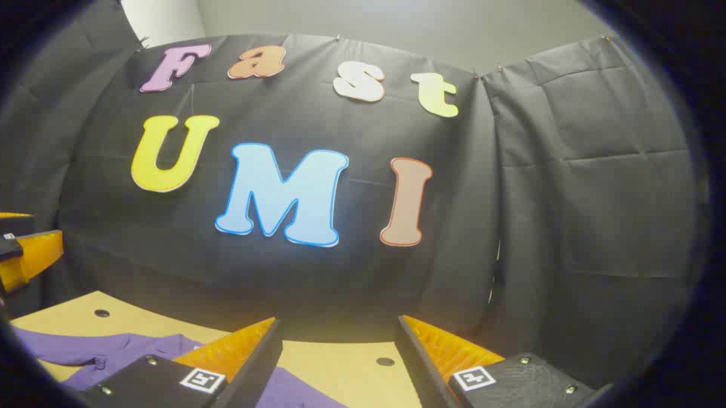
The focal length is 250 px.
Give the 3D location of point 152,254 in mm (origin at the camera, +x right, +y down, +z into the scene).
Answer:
(-620, 163, 501)

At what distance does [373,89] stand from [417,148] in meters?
0.296

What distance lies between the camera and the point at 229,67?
0.680 m

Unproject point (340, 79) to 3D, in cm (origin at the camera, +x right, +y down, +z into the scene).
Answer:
(-6.9, -50.8, 76.3)

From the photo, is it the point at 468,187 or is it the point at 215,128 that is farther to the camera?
the point at 468,187

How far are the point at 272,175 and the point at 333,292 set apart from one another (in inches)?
15.83

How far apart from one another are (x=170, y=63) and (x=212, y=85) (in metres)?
0.332

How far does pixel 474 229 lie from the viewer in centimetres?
74.0

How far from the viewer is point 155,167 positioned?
21.44 inches

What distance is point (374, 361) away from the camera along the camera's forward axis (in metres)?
0.511

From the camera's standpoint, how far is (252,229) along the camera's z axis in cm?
58.7

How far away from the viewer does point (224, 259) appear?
0.559 metres

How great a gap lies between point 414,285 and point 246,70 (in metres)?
1.035

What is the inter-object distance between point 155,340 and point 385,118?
3.277 ft

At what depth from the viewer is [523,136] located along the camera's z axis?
771mm

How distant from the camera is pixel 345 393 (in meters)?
0.355

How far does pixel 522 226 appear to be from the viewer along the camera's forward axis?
2.200 feet

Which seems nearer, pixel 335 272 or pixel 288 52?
pixel 335 272

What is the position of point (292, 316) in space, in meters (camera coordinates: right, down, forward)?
(-0.191, 0.355, 0.587)

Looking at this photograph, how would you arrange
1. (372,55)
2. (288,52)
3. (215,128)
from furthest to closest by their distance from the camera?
(372,55), (288,52), (215,128)

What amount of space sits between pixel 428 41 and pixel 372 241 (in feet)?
3.987

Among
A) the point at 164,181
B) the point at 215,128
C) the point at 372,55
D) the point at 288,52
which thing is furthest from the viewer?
the point at 372,55

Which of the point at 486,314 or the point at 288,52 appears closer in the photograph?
the point at 486,314
